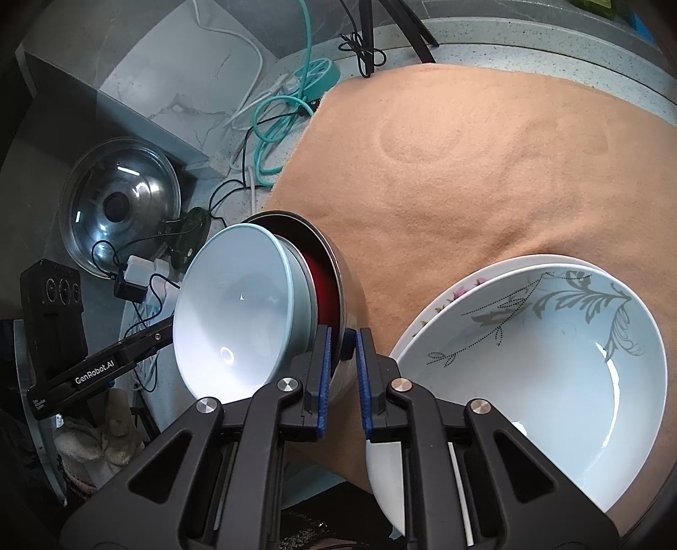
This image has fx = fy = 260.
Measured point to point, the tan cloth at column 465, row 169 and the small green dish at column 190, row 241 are 0.45 meters apart.
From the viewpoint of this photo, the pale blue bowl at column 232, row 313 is 0.16 meters away.
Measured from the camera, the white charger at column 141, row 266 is 0.36 meters away.
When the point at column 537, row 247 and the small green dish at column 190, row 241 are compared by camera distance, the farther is the small green dish at column 190, row 241.
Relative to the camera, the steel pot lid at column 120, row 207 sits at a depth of 0.37 meters.
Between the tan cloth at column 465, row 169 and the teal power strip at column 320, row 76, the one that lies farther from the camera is the teal power strip.
